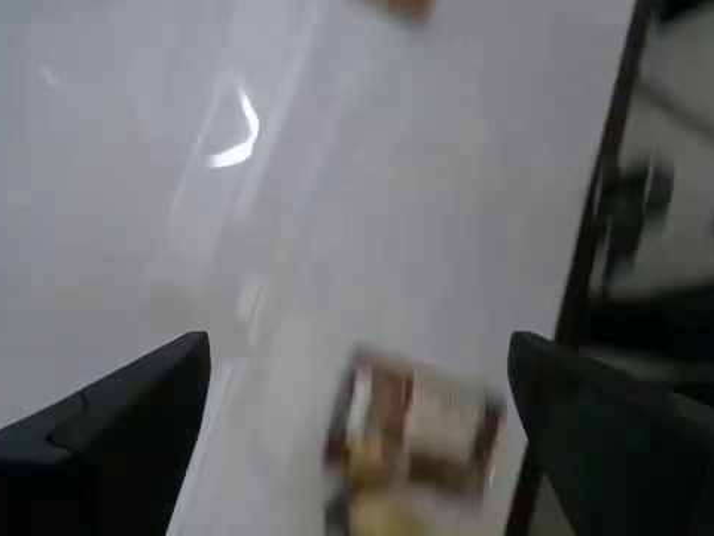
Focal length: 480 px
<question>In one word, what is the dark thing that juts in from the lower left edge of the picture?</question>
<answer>Gripper</answer>
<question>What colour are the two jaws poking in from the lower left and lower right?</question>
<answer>Black</answer>
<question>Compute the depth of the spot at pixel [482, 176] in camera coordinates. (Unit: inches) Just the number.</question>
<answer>15.3</answer>
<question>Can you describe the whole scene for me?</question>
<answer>A blurry view looks past two black gripper jaws onto a pale, shiny surface with bright reflections. Near the bottom, between the jaws, is a blurred cluster of brown, white and yellowish shapes. A dark edge runs down the right side, with more dark, indistinct shapes beyond it.</answer>
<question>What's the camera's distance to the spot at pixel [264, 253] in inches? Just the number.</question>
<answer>12.5</answer>
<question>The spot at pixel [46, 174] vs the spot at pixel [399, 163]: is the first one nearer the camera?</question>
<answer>yep</answer>
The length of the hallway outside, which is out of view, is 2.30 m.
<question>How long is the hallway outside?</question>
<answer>2.30 m</answer>
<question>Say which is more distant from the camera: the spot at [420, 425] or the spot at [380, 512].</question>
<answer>spot at [420, 425]</answer>
